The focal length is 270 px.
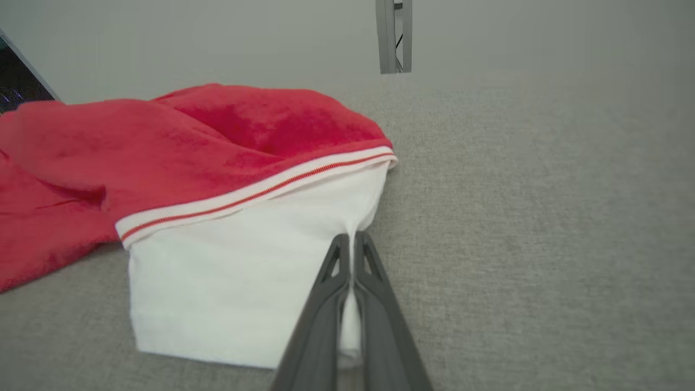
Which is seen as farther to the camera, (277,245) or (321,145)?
(321,145)

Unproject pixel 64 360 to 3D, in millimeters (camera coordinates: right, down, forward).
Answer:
(-133, 78, 120)

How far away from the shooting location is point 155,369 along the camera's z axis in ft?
0.36

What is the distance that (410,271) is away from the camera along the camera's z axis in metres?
0.12

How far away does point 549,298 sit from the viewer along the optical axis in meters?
0.10

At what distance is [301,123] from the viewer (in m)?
0.17

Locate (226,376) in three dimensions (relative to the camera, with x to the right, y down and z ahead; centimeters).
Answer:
(-4.7, 7.1, 10.4)

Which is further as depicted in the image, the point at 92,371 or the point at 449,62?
the point at 449,62

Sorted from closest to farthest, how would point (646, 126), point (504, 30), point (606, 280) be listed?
point (606, 280)
point (646, 126)
point (504, 30)

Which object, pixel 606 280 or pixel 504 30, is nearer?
pixel 606 280

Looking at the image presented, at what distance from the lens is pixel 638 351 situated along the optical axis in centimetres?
8.9

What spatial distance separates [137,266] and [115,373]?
0.05m

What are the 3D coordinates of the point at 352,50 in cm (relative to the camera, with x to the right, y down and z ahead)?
(1.5, -29.9, 55.2)

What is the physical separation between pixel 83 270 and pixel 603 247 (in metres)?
0.27

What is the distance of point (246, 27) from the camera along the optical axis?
0.55 metres

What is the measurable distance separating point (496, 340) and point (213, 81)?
74.0 centimetres

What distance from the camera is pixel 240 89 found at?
0.609 feet

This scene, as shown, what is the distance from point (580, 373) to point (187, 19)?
75.7 cm

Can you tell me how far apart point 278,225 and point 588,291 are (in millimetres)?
137

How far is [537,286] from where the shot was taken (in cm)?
10.9

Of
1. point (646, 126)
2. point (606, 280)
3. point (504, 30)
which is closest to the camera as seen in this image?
point (606, 280)

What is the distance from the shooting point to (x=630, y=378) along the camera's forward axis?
0.276 feet

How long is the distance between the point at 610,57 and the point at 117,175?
727 millimetres
